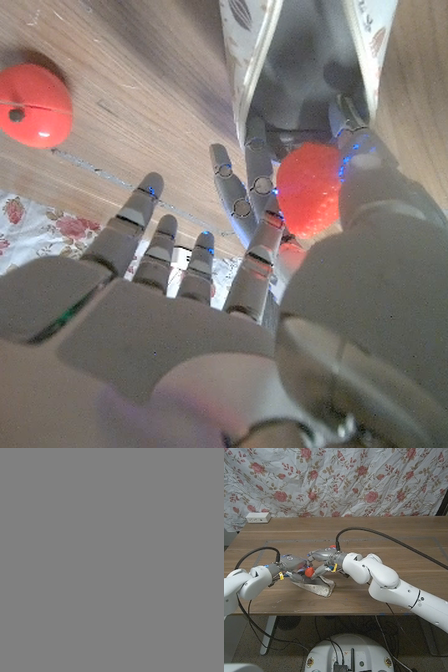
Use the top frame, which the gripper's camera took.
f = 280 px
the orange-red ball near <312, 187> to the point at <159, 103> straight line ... 6.9 in
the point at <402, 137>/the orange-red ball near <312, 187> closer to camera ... The orange-red ball near <312, 187>
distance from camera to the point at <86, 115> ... 11.1 in
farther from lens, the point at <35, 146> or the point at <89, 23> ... The point at <35, 146>
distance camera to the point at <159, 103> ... 10.0 in
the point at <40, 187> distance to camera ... 18.9 in
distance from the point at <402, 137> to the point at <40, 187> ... 20.8 in
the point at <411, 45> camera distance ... 7.0 in
